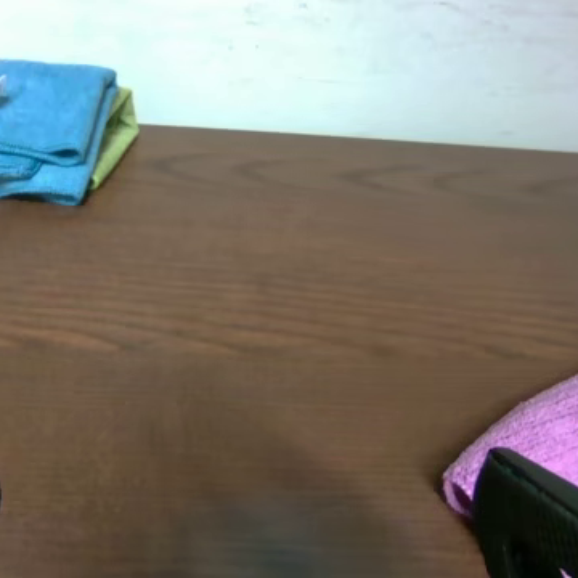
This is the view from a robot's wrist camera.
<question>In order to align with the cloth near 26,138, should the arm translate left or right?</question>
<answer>Left.</answer>
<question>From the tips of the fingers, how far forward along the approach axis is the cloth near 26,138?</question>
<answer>About 0.374 metres.</answer>
